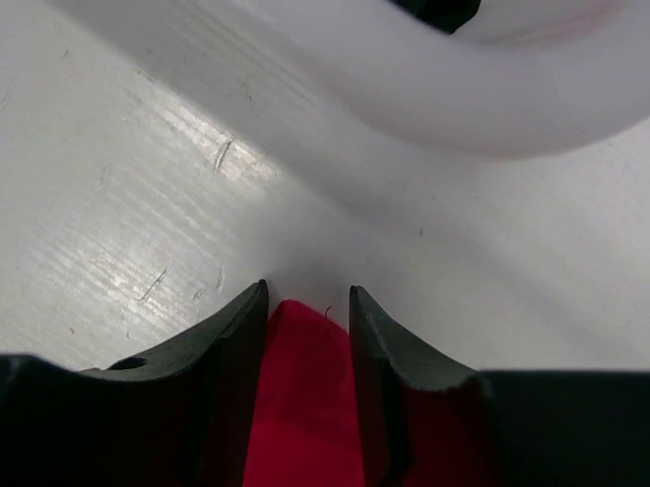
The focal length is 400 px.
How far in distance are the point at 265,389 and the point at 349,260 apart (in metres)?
0.061

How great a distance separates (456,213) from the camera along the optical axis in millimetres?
158

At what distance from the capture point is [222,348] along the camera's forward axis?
0.086m

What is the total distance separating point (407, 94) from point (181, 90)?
0.275 feet

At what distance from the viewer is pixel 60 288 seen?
5.74 inches

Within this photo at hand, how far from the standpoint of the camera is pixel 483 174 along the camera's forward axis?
157 millimetres

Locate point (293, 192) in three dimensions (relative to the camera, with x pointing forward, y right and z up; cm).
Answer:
(15.1, -1.2, 2.0)

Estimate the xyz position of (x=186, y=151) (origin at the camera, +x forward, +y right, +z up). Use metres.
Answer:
(0.145, -0.050, 0.035)

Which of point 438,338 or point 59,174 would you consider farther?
point 438,338

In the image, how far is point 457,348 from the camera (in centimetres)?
16.5

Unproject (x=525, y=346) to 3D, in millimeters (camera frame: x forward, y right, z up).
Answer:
(168, 86, -43)

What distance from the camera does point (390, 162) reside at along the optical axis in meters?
0.153

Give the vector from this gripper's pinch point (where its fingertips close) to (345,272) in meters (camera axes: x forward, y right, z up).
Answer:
(0.007, 0.015, 0.007)

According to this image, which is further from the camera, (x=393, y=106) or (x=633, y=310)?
(x=633, y=310)

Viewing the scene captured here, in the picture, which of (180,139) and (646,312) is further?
(646,312)

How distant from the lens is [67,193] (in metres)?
0.143

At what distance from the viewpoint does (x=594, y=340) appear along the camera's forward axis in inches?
6.72

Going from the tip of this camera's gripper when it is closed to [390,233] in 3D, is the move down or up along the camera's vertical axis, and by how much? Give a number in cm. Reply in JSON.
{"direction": "up", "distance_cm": 2.2}

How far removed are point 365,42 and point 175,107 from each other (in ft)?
0.241

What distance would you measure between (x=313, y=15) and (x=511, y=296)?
0.135m

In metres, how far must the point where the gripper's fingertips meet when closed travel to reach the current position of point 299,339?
0.021

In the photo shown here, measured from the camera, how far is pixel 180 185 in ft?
0.480

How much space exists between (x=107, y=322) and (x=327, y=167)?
102 millimetres

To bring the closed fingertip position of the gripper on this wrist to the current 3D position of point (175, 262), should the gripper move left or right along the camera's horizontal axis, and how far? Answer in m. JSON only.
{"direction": "left", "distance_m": 0.050}

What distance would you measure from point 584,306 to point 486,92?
9.9 cm
